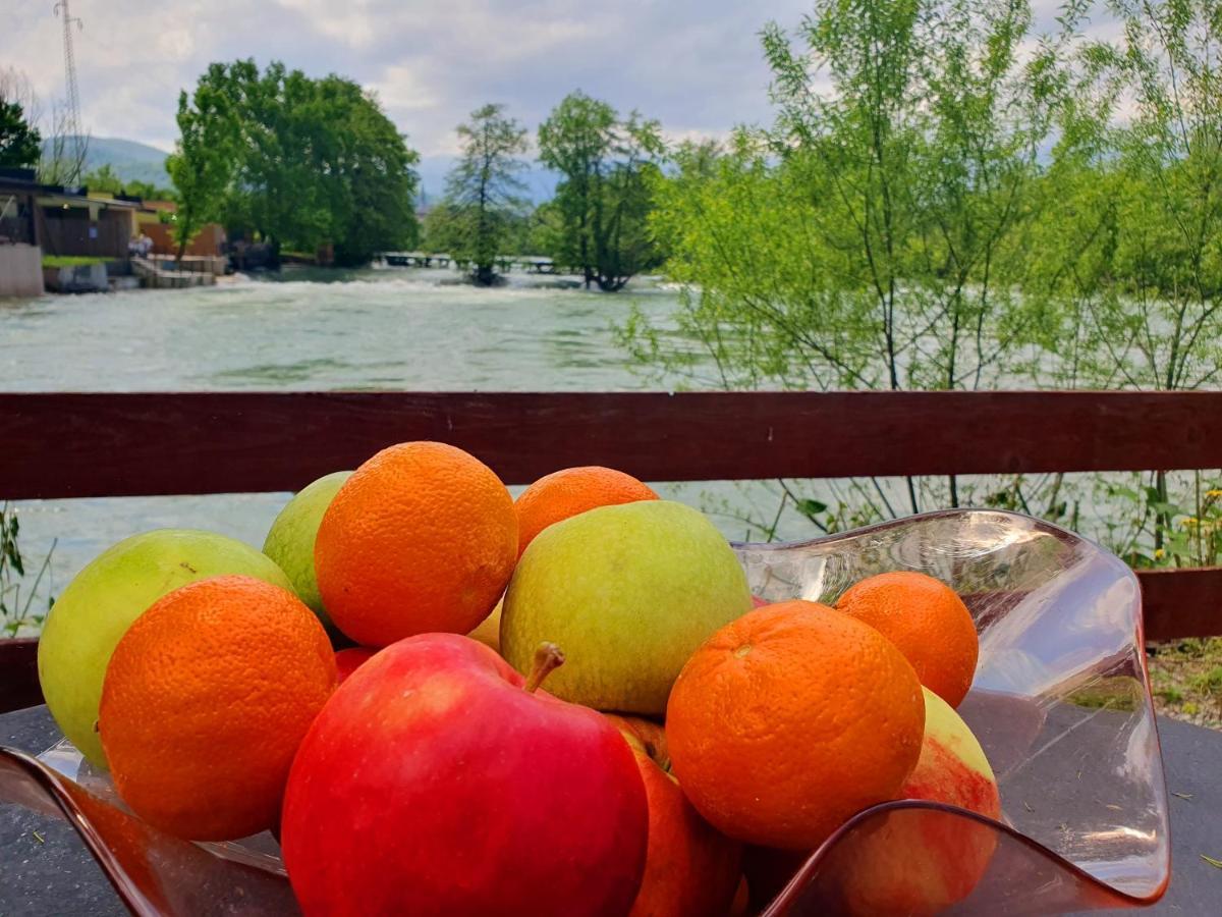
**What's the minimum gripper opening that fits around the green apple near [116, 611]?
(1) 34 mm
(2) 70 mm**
2

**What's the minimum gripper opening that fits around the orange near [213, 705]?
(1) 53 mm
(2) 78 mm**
2

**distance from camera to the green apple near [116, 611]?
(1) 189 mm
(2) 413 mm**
2

